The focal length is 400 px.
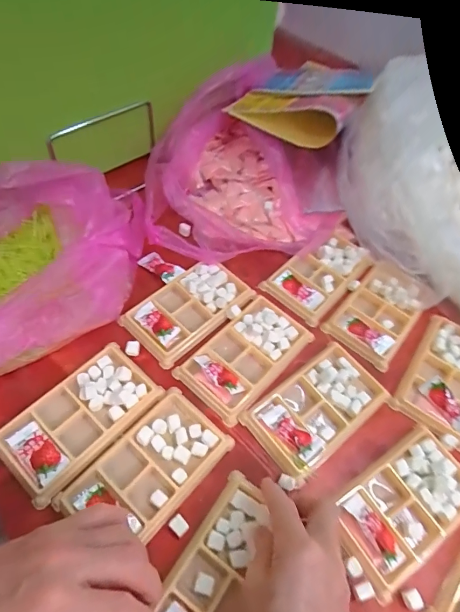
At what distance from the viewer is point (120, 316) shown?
428mm

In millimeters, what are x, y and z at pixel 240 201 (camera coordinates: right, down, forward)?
(14, -139, 532)

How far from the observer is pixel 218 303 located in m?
0.443

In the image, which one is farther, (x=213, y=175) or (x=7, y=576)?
(x=213, y=175)

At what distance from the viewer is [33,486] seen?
0.324 m

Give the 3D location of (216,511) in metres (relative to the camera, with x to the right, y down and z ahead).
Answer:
(-0.011, 0.171, 0.330)

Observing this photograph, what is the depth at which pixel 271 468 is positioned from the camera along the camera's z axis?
357 mm

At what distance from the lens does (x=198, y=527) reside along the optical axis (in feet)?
1.066

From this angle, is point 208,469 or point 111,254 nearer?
point 208,469

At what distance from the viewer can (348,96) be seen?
546 millimetres

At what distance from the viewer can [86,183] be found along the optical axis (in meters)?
0.445

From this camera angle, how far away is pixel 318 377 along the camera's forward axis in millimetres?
400

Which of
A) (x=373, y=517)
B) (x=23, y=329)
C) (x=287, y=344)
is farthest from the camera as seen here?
(x=287, y=344)

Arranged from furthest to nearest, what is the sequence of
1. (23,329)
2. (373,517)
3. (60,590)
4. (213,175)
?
(213,175)
(23,329)
(373,517)
(60,590)

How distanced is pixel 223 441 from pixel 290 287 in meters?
0.198

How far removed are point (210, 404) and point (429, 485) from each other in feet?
0.689

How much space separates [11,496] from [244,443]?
0.202 m

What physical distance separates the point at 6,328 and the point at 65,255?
0.095m

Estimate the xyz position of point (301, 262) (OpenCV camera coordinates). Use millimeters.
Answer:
(90, -55, 498)

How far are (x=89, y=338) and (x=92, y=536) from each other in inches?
7.96

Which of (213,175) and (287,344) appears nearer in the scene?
(287,344)

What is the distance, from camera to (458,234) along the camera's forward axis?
0.449 meters

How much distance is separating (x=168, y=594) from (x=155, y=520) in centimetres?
5.0
